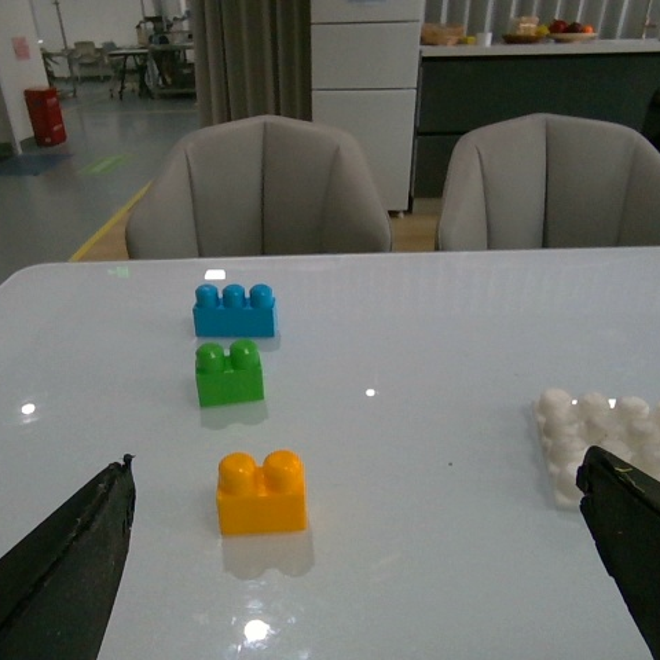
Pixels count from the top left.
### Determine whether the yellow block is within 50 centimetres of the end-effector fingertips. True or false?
True

